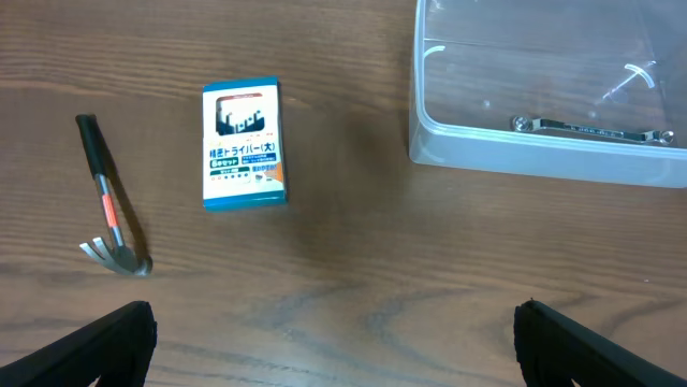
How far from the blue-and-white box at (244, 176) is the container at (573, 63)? 39.7 cm
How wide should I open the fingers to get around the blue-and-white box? 7.6 cm
